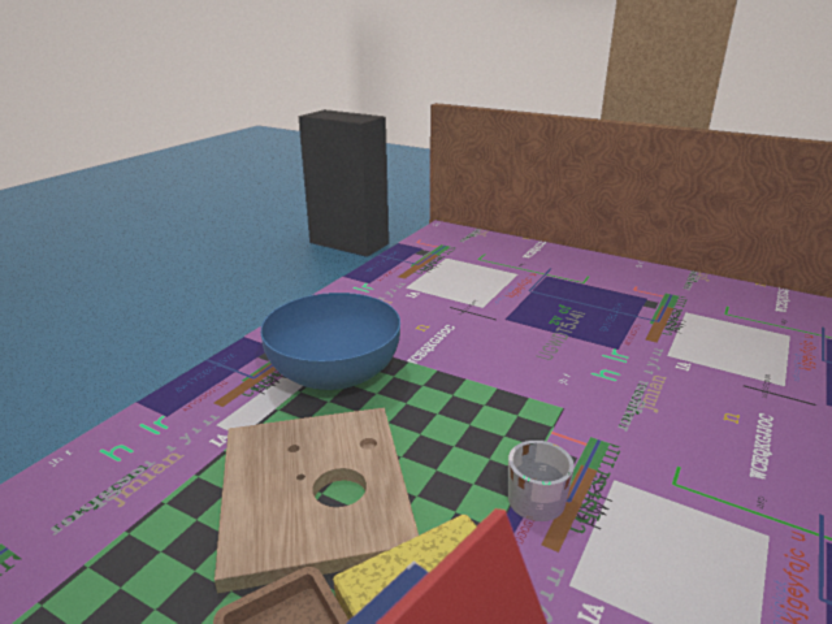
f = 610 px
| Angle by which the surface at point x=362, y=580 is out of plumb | 90 deg |
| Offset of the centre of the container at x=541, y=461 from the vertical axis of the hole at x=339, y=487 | 16.0 centimetres |
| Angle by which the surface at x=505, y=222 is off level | 90 deg |
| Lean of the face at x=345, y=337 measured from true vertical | 51 deg |
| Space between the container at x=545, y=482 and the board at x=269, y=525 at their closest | 8.0 centimetres |
